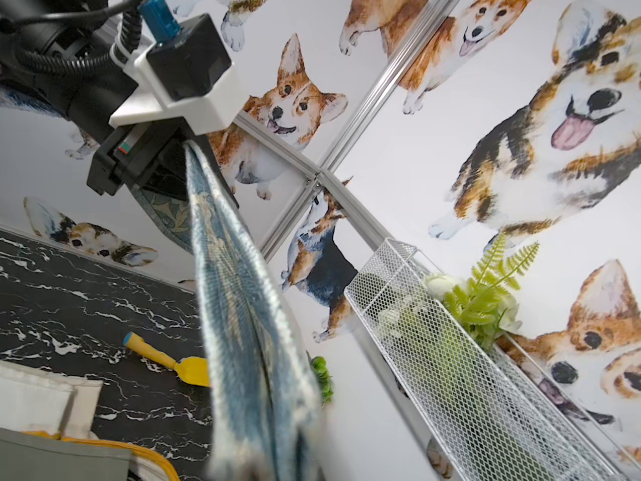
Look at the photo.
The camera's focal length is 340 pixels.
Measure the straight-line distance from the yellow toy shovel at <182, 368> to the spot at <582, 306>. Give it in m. 0.627 metres
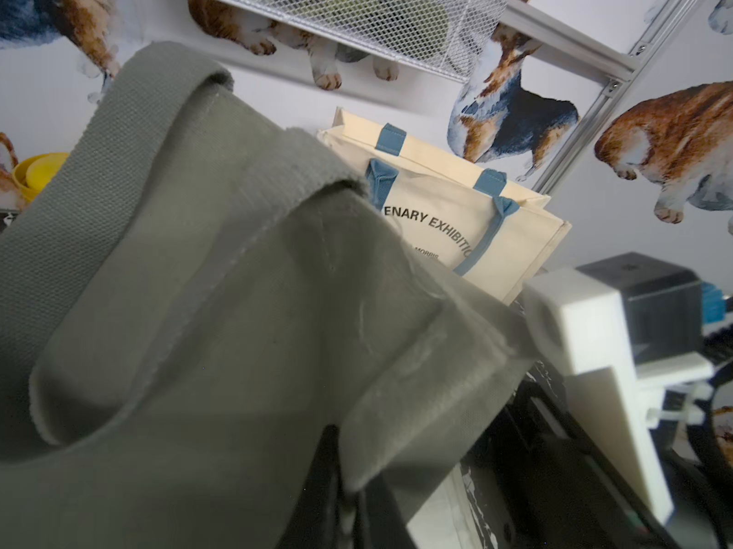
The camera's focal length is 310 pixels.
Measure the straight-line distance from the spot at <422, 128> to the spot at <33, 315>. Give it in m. 0.589 metres
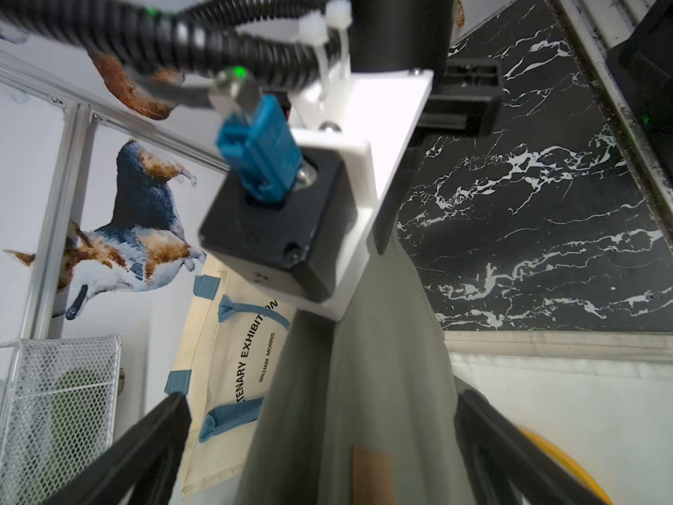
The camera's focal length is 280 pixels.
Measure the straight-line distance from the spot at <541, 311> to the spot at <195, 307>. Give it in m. 0.507 metres
